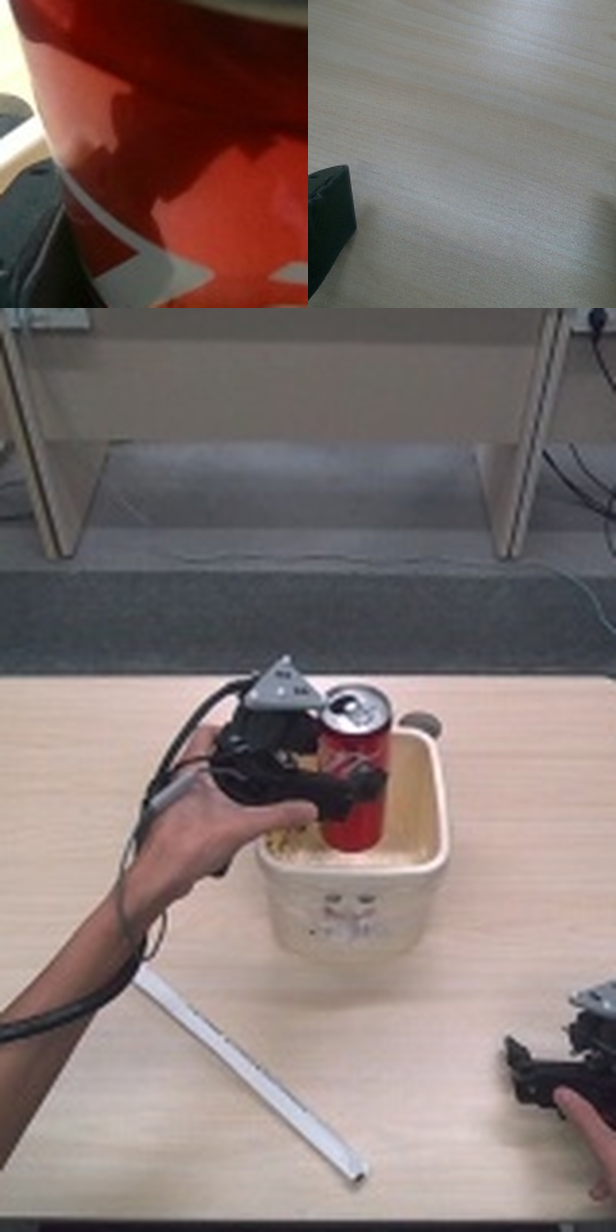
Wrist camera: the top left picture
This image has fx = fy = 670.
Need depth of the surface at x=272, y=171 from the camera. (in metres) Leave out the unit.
0.051

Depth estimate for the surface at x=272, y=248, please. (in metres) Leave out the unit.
0.057

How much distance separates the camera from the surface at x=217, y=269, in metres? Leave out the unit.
0.061

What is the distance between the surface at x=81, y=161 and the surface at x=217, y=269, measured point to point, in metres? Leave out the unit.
0.016

